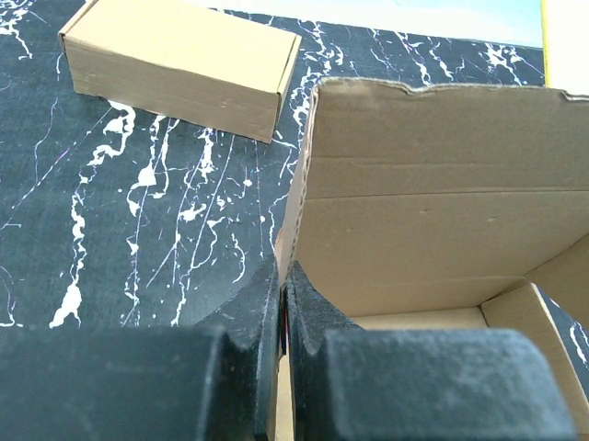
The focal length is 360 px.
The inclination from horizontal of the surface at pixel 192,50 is 1°.
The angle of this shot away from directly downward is 33°.
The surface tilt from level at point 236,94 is 84°.
